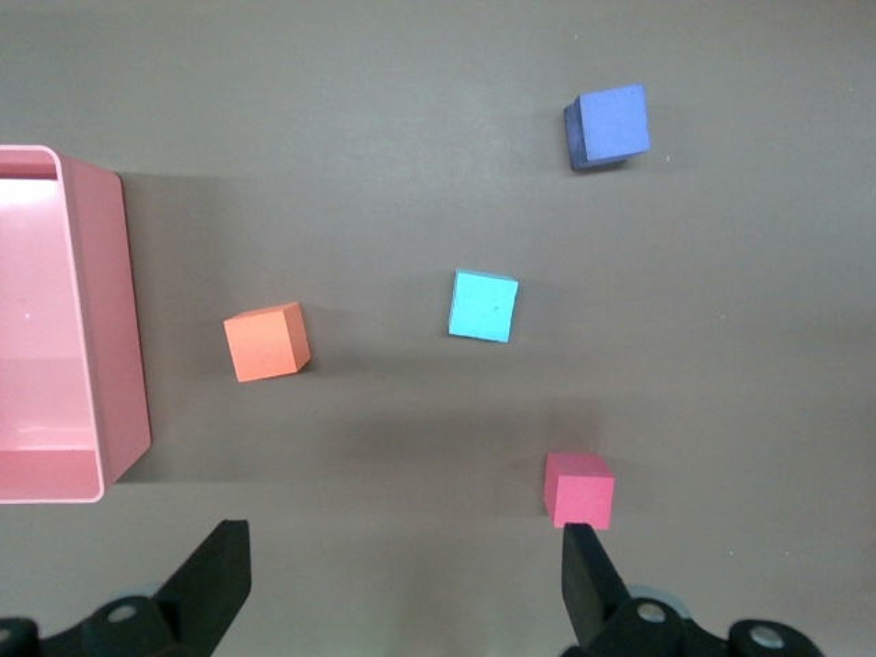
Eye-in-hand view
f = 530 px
(1) Someone sees this photo directly on a screen. Which half, left or right, should they look at to find the block located at (268, 345)? Return JSON.
Solution: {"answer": "left"}
(2) If the image is cropped to the columns between its left edge and the small sky-blue foam cube located at (482, 308)'s center, is the block located at (268, 345)'s center inside the crop? Return JSON.
Solution: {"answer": "yes"}
(3) Suppose the small sky-blue foam cube located at (482, 308) was the goal and the gripper had been traveling to the right as the camera sees it. Has it stopped short or overshot? Return JSON.
Solution: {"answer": "stopped short"}
